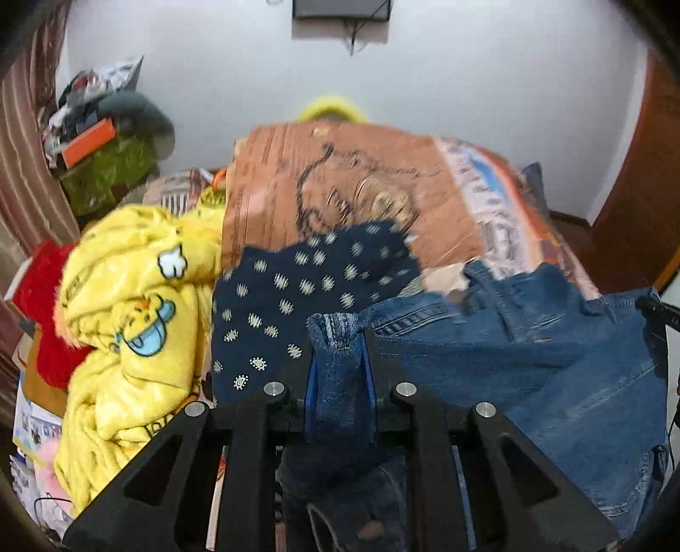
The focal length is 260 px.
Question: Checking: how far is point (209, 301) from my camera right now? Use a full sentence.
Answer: The distance between the lens and point (209, 301) is 31.9 centimeters.

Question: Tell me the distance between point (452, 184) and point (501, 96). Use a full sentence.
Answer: The distance from point (452, 184) to point (501, 96) is 105.4 centimeters.

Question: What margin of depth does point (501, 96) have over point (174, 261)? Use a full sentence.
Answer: The depth offset of point (501, 96) relative to point (174, 261) is 63.9 centimeters.

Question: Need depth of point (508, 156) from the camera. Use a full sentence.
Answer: Point (508, 156) is at a depth of 116.8 centimeters.

